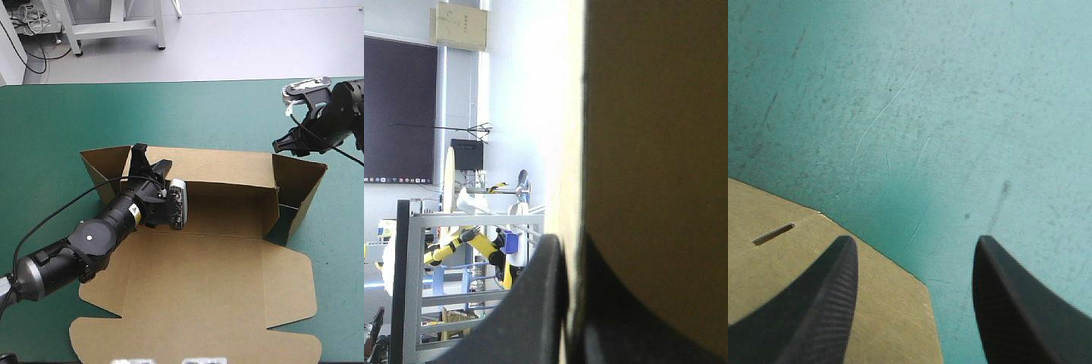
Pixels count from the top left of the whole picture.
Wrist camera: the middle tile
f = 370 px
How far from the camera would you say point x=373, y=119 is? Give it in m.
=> About 5.142 m.
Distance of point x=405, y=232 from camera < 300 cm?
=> yes
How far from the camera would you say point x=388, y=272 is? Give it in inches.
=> That's 84.2 in.
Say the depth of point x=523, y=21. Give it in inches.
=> That's 155.6 in.
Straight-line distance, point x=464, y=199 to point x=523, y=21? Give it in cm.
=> Around 245.2 cm.
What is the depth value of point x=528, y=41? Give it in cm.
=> Somewhere near 373.3 cm.
